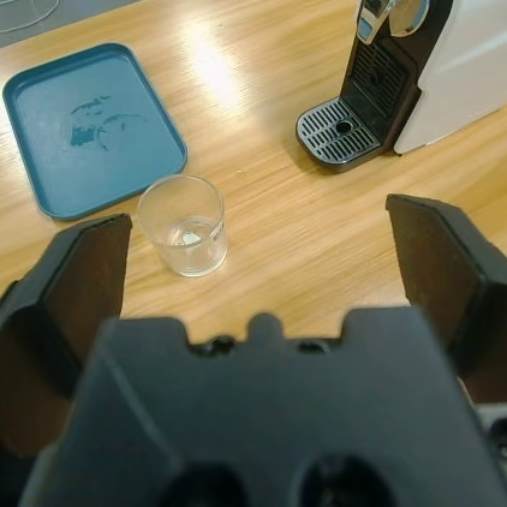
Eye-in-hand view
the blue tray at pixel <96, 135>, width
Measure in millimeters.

Best guess: 172 mm.

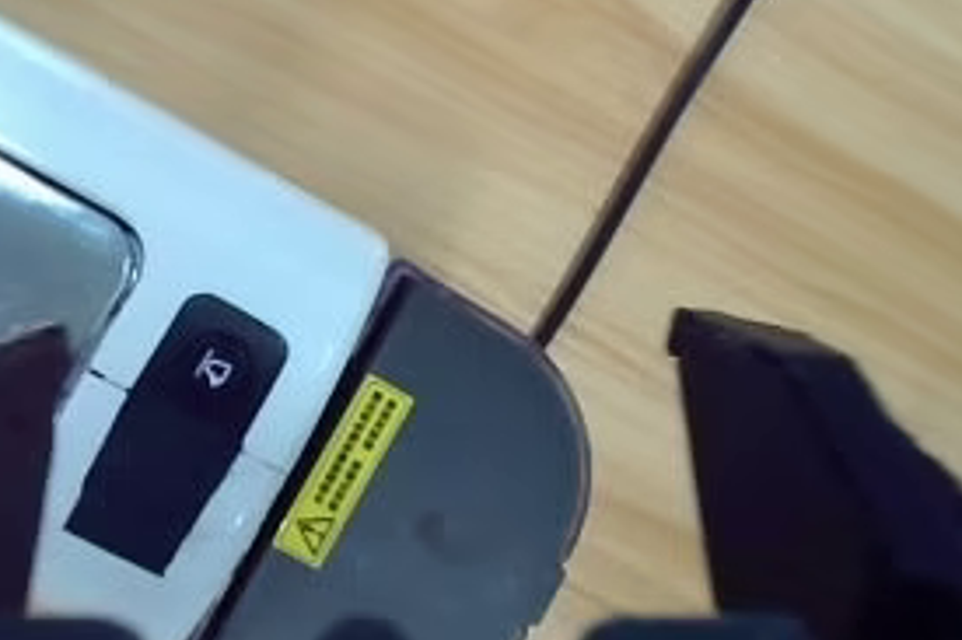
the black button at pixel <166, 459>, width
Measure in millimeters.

Best guess: 21 mm.

